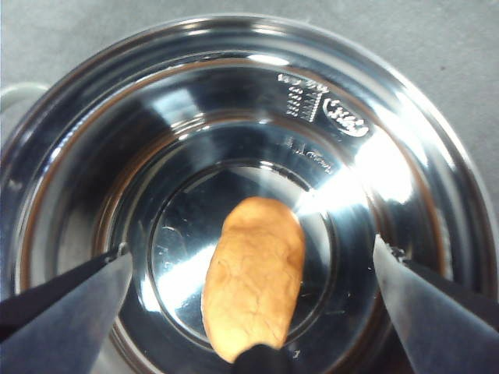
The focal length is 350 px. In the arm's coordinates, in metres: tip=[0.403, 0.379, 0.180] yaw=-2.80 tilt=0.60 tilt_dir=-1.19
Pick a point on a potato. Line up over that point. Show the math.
Potato: pixel (253, 276)
Going straight down, the gripper lands at: (256, 257)
Offset right in the picture ≈ -0.001 m
Offset up in the picture ≈ -0.009 m
Picture right, in the arm's axes = (cos(yaw), sin(yaw)) = (cos(-2.80), sin(-2.80)) = (-0.942, -0.335)
Picture up, in the arm's axes = (-sin(yaw), cos(yaw)) = (0.335, -0.942)
Move = offset right × picture right + offset up × picture up = -0.001 × (-0.942, -0.335) + (-0.009) × (0.335, -0.942) = (-0.002, 0.009) m
Goal = tip + move = (0.403, 0.379) + (-0.002, 0.009) = (0.401, 0.388) m
Length of the move = √((-0.002)² + 0.009²) = 0.009 m
Lined up already (within 0.02 m)? 0.009 < 0.02, so yes
